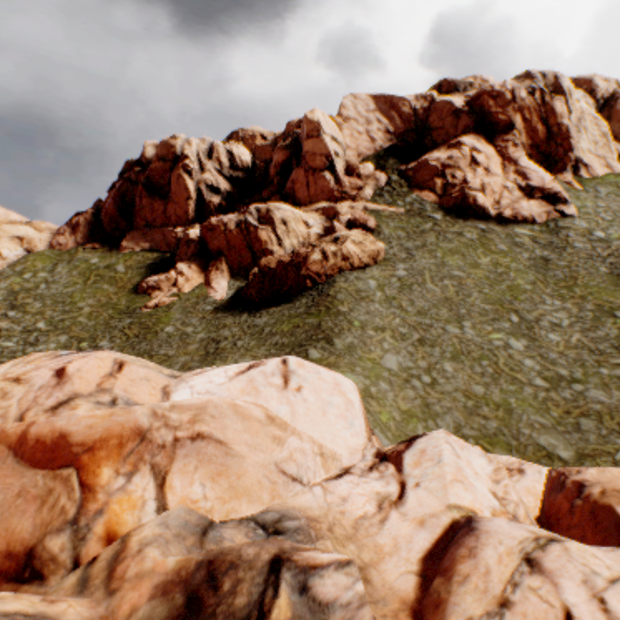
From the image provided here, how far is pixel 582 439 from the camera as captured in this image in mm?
27723

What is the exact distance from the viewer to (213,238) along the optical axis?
48603 millimetres

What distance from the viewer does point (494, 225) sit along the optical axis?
50.2 meters

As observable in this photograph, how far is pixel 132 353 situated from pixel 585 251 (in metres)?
37.6

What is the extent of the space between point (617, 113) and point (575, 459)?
177 feet

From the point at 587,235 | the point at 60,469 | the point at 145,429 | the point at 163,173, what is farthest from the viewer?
the point at 163,173

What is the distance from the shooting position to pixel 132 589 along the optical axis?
6.64m

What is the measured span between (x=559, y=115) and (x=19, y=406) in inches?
2381

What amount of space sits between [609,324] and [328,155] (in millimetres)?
30337

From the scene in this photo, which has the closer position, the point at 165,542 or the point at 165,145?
the point at 165,542

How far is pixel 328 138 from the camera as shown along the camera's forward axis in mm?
55741

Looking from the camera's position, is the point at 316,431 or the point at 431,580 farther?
the point at 316,431

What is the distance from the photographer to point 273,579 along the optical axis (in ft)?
20.3

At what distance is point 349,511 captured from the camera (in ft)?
33.9

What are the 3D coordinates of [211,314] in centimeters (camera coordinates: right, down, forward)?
(-768, 51, 4091)

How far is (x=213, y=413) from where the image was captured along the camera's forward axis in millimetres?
9566

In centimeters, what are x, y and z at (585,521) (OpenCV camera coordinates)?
(640, 496, 1236)

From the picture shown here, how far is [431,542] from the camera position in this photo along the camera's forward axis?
9.28m

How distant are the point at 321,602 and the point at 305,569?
45 centimetres

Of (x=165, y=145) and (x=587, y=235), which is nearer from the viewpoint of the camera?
(x=587, y=235)

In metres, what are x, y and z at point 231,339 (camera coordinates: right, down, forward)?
(-5.36, 2.13, 35.65)

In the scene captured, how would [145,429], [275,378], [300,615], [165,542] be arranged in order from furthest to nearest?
[275,378] > [145,429] > [165,542] > [300,615]

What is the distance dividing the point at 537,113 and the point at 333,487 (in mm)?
56830
